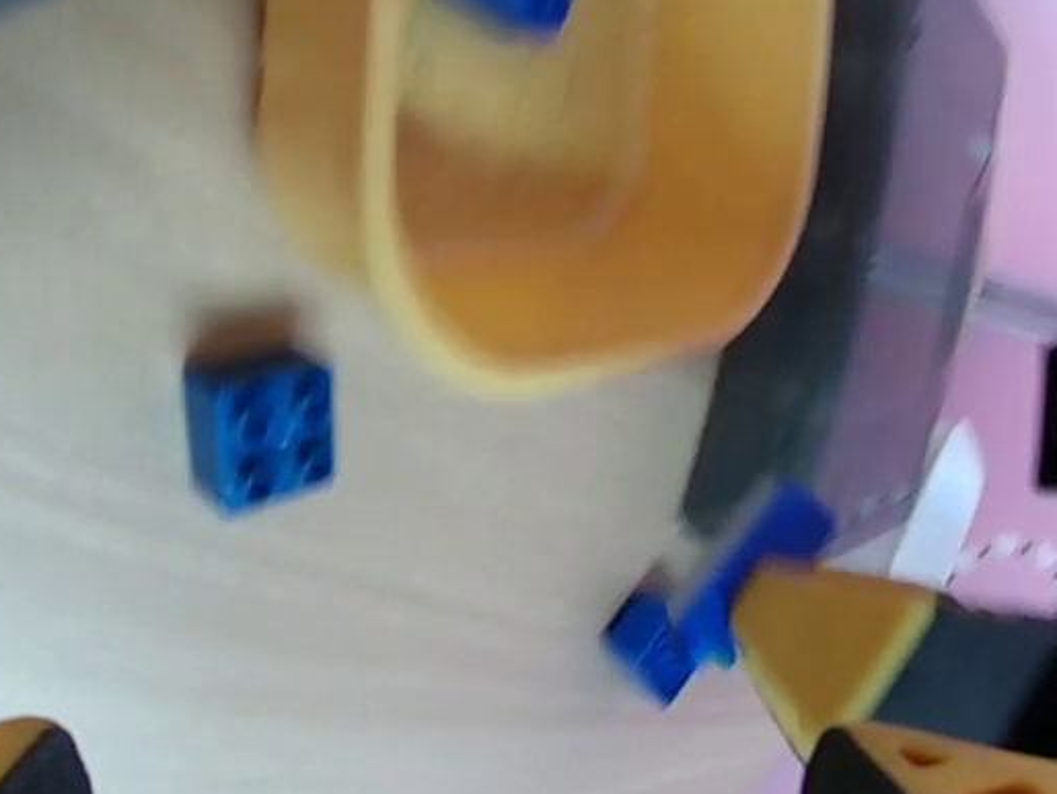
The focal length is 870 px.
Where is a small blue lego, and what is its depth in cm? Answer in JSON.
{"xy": [258, 412], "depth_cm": 19.3}
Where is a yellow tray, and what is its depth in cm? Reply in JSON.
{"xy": [576, 208], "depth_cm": 26.6}
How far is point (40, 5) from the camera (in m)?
0.15
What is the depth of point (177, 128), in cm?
18.1
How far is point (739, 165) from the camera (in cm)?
25.1
